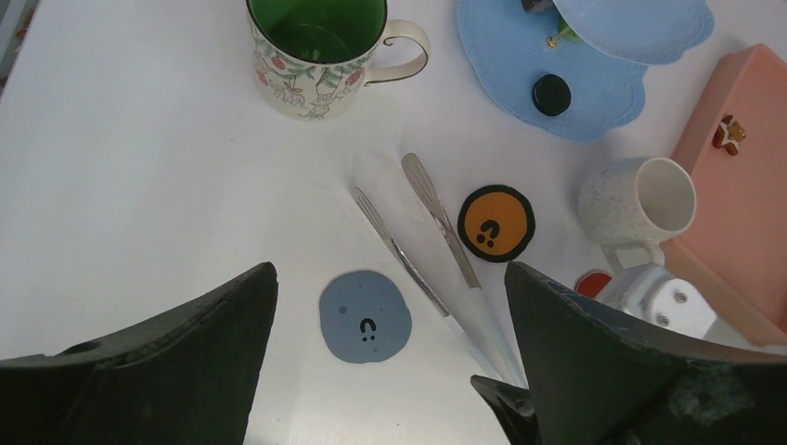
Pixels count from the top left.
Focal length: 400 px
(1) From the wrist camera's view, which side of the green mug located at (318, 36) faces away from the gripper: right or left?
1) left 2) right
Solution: 1)
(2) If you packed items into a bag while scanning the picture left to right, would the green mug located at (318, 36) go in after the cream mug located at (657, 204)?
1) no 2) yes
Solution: 1)
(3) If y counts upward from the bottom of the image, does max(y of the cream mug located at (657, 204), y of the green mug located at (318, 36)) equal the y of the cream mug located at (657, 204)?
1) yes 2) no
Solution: 2)
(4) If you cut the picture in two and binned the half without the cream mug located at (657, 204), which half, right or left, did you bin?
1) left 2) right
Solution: 1)
